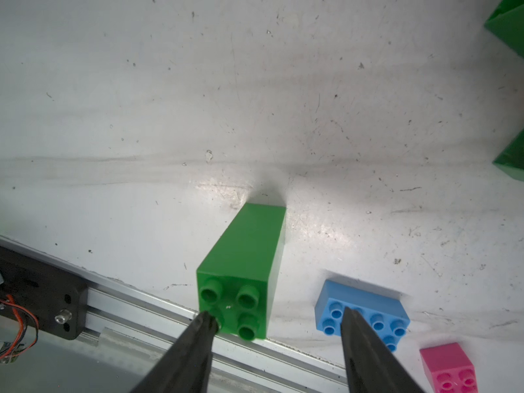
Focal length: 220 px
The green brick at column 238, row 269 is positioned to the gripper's left.
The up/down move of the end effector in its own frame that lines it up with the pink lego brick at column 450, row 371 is 10.7 centimeters down.
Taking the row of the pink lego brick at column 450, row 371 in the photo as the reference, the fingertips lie above it.
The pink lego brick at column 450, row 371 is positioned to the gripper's right.
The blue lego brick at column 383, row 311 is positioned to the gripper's right.
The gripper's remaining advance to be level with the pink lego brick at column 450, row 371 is 3.7 centimeters.
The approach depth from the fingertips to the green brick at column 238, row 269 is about 1.0 centimeters.
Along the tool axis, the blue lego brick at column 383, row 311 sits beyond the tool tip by 4.9 centimeters.
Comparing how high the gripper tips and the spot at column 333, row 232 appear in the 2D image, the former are lower.
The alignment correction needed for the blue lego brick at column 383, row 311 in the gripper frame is 7.6 centimeters to the right and 5.7 centimeters down.
